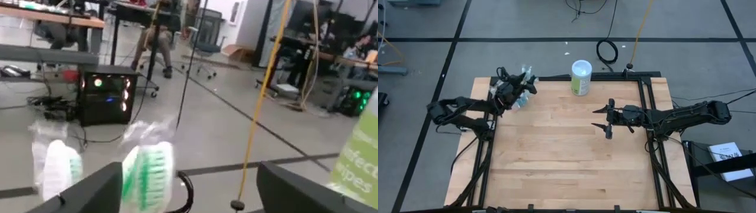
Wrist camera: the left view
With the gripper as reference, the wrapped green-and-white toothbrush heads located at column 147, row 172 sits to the left.
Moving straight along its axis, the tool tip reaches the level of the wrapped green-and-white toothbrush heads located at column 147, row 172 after 0.9 centimetres.
